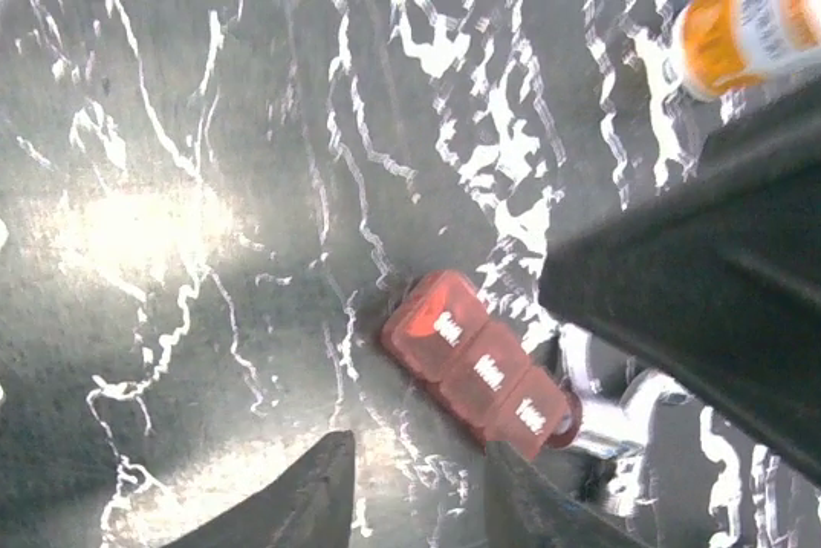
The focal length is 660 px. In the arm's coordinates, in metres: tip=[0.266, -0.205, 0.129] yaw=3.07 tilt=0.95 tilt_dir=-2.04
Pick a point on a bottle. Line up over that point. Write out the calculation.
Bottle: pixel (745, 42)
Going straight down, the gripper lands at: (274, 411)
Gap right in the picture ≈ 0.210 m
Gap up in the picture ≈ 0.166 m
Picture right, in the arm's axes = (cos(yaw), sin(yaw)) = (cos(3.07), sin(3.07)) = (-0.997, 0.072)
Picture up, in the arm's axes = (-sin(yaw), cos(yaw)) = (-0.072, -0.997)
Move = gap right × picture right + gap up × picture up = 0.210 × (-0.997, 0.072) + 0.166 × (-0.072, -0.997) = (-0.221, -0.150) m
New position = tip + move = (0.266, -0.205) + (-0.221, -0.150) = (0.045, -0.355) m
Distance to move = √((-0.221)² + (-0.150)²) = 0.267 m
Lined up before the move (within 0.02 m)? 0.267 ≥ 0.02, so no
